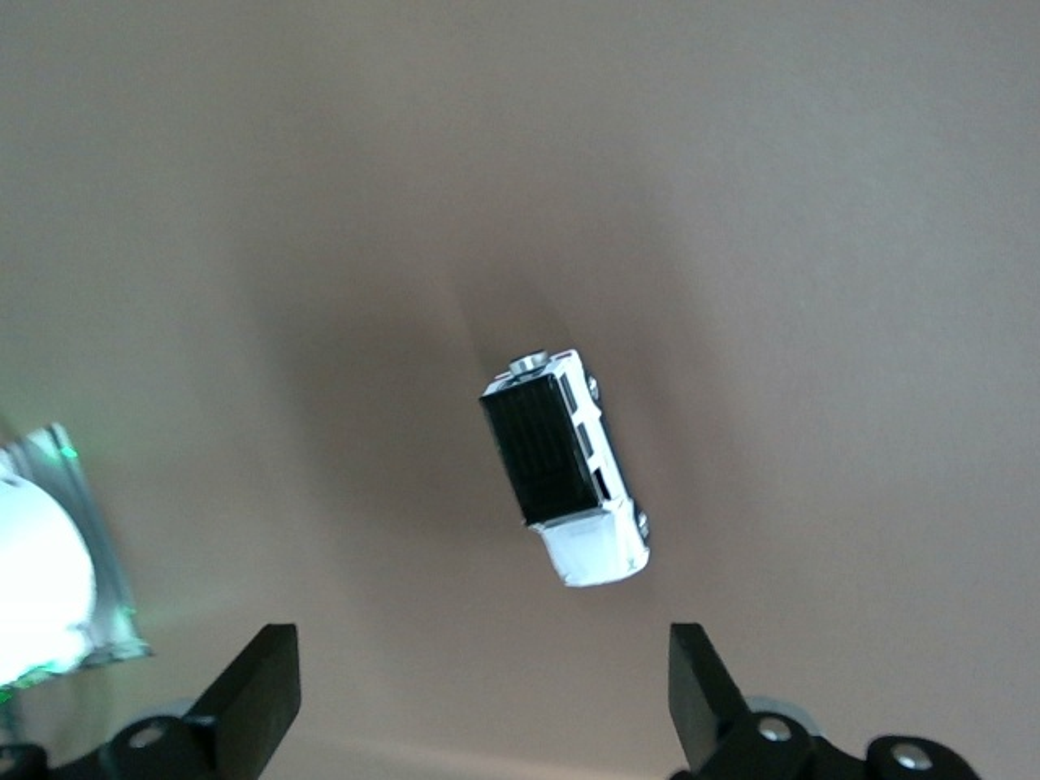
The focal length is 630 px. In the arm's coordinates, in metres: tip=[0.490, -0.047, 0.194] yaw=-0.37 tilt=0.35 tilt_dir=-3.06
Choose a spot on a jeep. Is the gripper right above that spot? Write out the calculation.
Jeep: pixel (564, 489)
Going straight down, the gripper lands at: (608, 446)
Gap right in the picture ≈ -0.018 m
Gap up in the picture ≈ -0.018 m
Picture right, in the arm's axes = (cos(yaw), sin(yaw)) = (cos(-0.37), sin(-0.37)) = (0.932, -0.362)
Picture up, in the arm's axes = (-sin(yaw), cos(yaw)) = (0.362, 0.932)
Move = gap right × picture right + gap up × picture up = -0.018 × (0.932, -0.362) + (-0.018) × (0.362, 0.932) = (-0.023, -0.010) m
Goal = tip + move = (0.490, -0.047) + (-0.023, -0.010) = (0.467, -0.057) m
Distance to move = √((-0.023)² + (-0.010)²) = 0.025 m
Lined up (within 0.02 m)? 0.025 ≥ 0.02, so no
